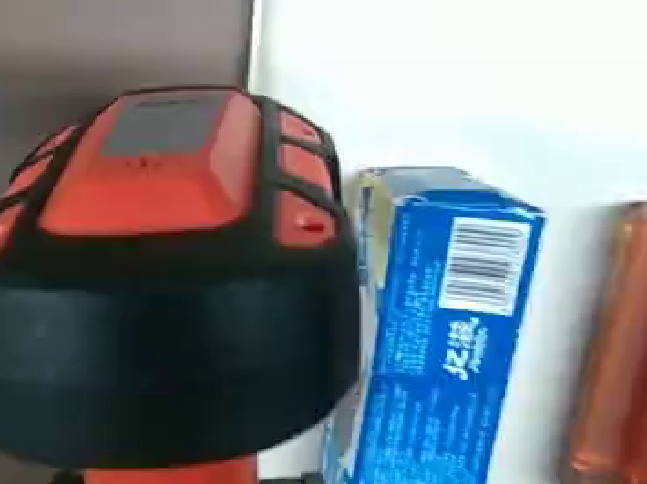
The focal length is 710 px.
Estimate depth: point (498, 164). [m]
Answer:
0.302 m
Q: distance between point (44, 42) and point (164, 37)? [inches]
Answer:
1.9 in
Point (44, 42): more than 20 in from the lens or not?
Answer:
Nope
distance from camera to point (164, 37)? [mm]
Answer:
282 mm
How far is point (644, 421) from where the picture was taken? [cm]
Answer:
28.0 cm
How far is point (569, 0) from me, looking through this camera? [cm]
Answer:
28.8 cm
